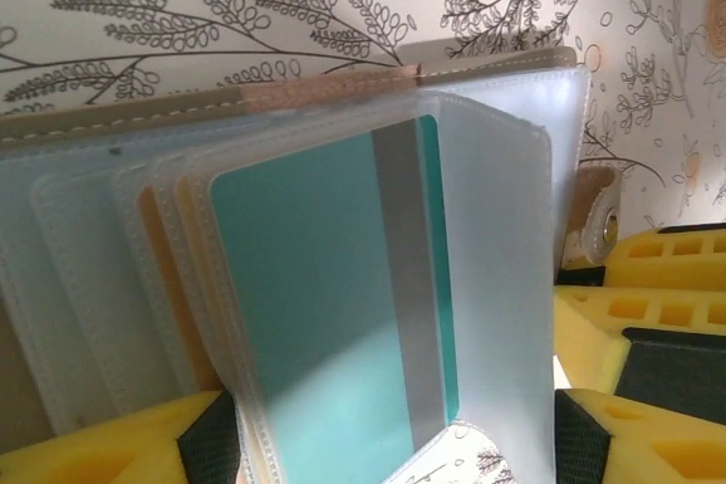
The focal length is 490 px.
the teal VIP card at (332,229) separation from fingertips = 3.7 centimeters
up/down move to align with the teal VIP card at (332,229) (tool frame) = 3.1 centimeters up
